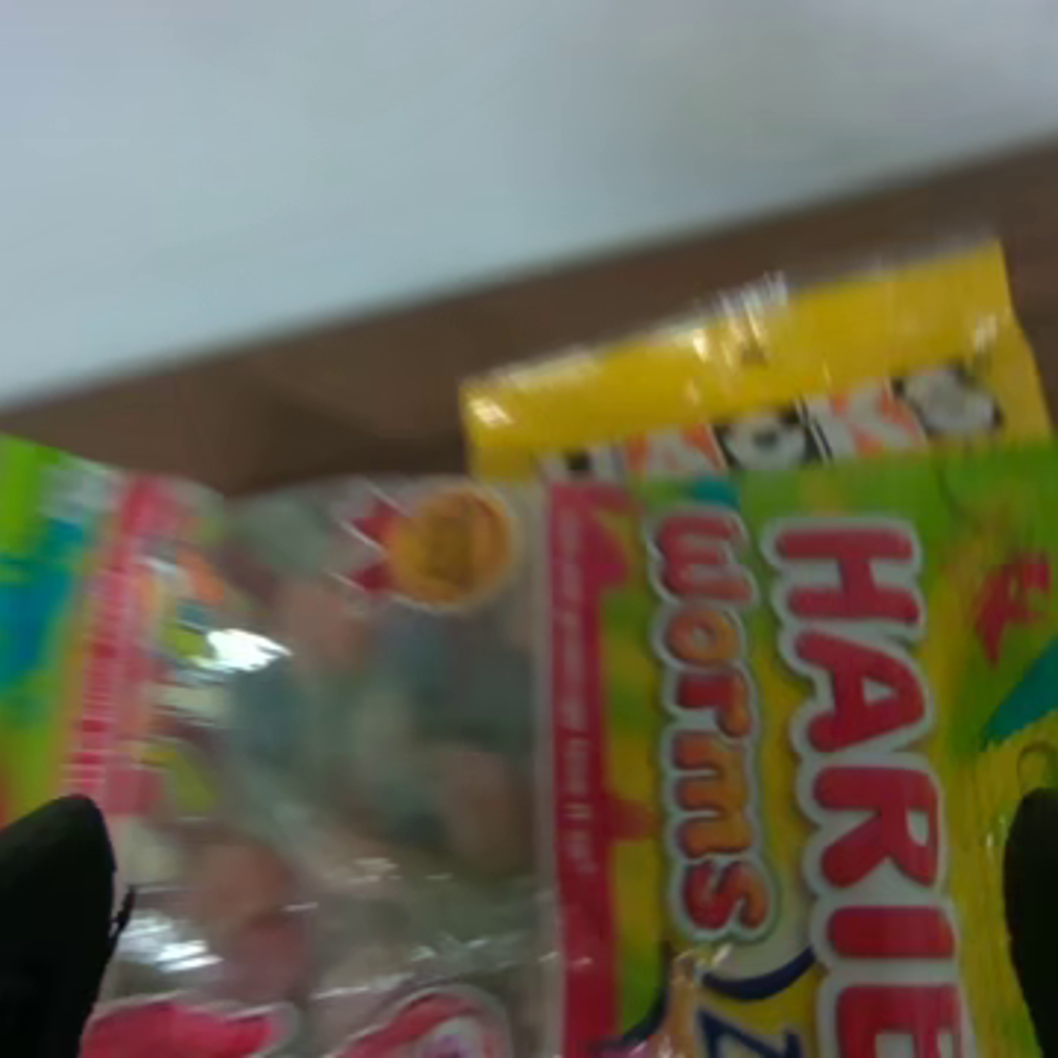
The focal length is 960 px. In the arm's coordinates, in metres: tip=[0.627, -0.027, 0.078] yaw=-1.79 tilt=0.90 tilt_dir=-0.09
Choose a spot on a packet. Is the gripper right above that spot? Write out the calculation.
Packet: pixel (862, 365)
Spot straight below the gripper: (618, 929)
Error right in the picture ≈ 0.052 m
Error up in the picture ≈ 0.098 m
Picture right, in the arm's axes = (cos(yaw), sin(yaw)) = (cos(-1.79), sin(-1.79)) = (-0.217, -0.976)
Picture up, in the arm's axes = (-sin(yaw), cos(yaw)) = (0.976, -0.217)
Move = error right × picture right + error up × picture up = 0.052 × (-0.217, -0.976) + 0.098 × (0.976, -0.217) = (0.084, -0.072) m
Goal = tip + move = (0.627, -0.027) + (0.084, -0.072) = (0.711, -0.099) m
Length of the move = √(0.084² + (-0.072)²) = 0.111 m
Lined up (within 0.02 m)? 0.111 ≥ 0.02, so no
